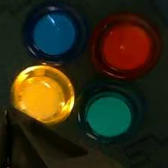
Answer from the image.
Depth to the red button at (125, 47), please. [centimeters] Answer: 16.4 centimeters.
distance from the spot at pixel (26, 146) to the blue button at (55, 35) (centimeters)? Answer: 7.8 centimeters.
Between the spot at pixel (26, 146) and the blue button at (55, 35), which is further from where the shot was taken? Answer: The blue button at (55, 35).
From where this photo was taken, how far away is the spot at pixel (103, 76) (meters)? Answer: 0.175 meters.
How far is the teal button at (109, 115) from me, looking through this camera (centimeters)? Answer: 17.0 centimeters.
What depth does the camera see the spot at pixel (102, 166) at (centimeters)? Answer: 8.7 centimeters.
